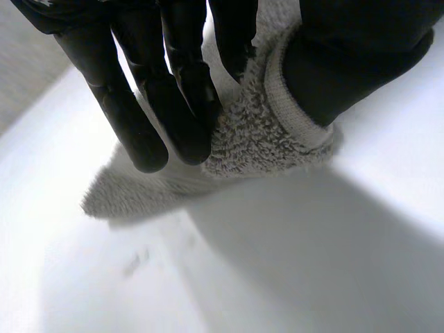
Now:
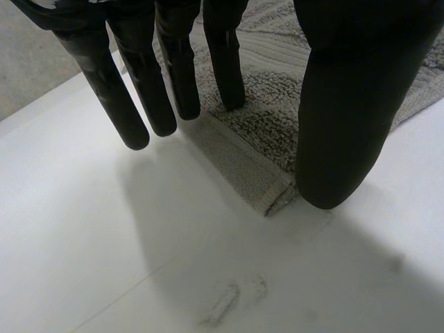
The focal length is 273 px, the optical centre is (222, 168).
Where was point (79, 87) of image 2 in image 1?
[55, 105]
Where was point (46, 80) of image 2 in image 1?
[26, 97]
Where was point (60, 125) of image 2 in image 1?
[46, 148]
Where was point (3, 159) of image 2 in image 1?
[11, 180]
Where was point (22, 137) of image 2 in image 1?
[20, 158]
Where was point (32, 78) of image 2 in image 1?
[13, 97]
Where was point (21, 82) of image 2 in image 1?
[6, 103]
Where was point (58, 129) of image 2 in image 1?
[46, 151]
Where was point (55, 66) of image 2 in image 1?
[30, 83]
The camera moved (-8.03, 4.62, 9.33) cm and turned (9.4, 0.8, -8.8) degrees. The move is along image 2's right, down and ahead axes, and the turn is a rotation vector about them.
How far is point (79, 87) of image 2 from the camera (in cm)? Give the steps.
In image 1: (55, 105)
Lens distortion: small
Without the rotation = (55, 105) rotated by (-9.4, -0.8, 8.8) degrees = (63, 126)
Parallax in y = 126 - 87 = 39 px
Pixels from centre = 126 - 168 = -42 px
Depth = (focal length × move down - pixels from centre × move ahead) / parallax = (273 × 4.62 - (-42) × 9.33) / 39 = (1261.26 - (-391.86)) / 39 = 1653.12 / 39 = 42.4 cm
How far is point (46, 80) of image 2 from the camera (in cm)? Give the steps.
In image 1: (26, 97)
Lens distortion: small
Without the rotation = (26, 97) rotated by (-9.4, -0.8, 8.8) degrees = (37, 114)
Parallax in y = 114 - 80 = 34 px
Pixels from centre = 114 - 168 = -54 px
Depth = (focal length × move down - pixels from centre × move ahead) / parallax = (273 × 4.62 - (-54) × 9.33) / 34 = (1261.26 - (-503.82)) / 34 = 1765.08 / 34 = 51.9 cm
